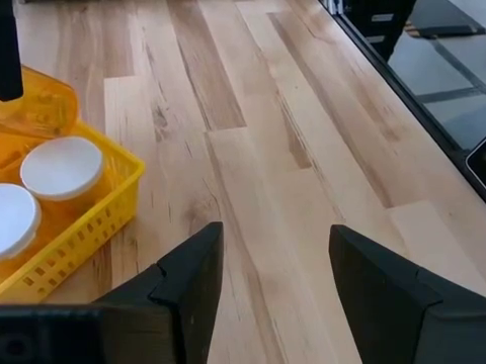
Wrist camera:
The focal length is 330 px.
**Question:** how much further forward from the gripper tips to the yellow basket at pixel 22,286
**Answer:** Roughly 48 mm.

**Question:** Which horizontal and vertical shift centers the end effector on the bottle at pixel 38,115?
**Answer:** 139 mm to the left / 28 mm up.

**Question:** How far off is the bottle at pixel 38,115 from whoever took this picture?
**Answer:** Roughly 197 mm.

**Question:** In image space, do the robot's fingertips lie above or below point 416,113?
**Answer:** Below.

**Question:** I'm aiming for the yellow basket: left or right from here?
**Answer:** Left.

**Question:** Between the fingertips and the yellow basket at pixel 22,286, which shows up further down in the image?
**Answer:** The yellow basket at pixel 22,286.

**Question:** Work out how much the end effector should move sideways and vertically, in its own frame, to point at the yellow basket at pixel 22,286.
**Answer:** 133 mm to the left / 56 mm down.

